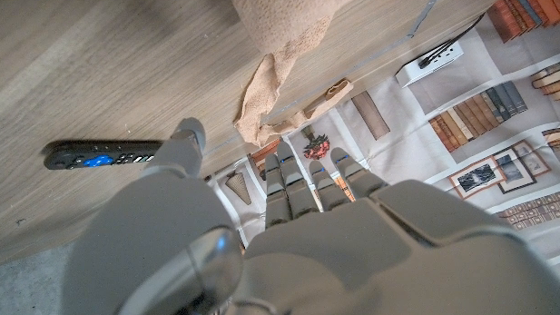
Q: Who's closer to the camera, pixel x=227, y=128 or pixel x=297, y=137? Answer in a sentence.
A: Pixel x=227, y=128 sits closer.
Q: Pixel x=299, y=91 nearer to the lens than pixel x=75, y=93? True or false?
A: false
Q: More than 270 millimetres between the camera and pixel x=338, y=80? True or false?
A: true
Q: I'd like to know which is nearer the camera: pixel x=73, y=112 or pixel x=469, y=10. Tell me briefly.
A: Should be pixel x=73, y=112.
Q: Measure how far pixel x=338, y=80 and pixel x=299, y=91 are from each other. Tell me briefly.
A: approx 101 millimetres
